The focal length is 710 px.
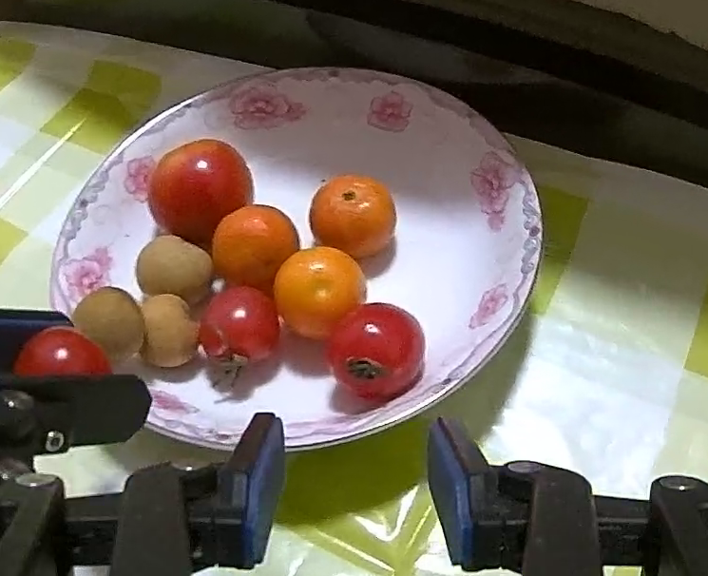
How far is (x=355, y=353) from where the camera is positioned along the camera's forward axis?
0.714 ft

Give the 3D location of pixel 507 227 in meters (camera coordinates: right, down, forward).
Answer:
(0.057, -0.022, 0.256)

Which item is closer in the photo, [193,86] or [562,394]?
[562,394]

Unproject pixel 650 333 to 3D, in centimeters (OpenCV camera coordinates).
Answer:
(11.1, 1.7, 25.0)

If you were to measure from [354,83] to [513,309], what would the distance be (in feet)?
0.455

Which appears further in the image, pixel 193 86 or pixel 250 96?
pixel 193 86

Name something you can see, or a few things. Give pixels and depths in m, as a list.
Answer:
- white floral plate [444,151]: 0.290 m
- cherry tomato [61,353]: 0.173 m
- red apple [201,189]: 0.263 m

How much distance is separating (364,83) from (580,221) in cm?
11.2

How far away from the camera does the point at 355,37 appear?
0.302 meters

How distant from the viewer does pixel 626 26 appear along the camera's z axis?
0.814 feet

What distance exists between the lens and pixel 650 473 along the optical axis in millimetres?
219

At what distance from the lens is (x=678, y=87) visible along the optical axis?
0.251 meters

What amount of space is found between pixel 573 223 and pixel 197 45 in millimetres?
222

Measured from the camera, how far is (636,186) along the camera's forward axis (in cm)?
26.8

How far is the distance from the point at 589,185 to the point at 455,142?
0.191 ft

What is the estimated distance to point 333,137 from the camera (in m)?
0.312

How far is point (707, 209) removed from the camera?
0.256 meters

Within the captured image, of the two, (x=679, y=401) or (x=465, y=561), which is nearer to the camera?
(x=465, y=561)
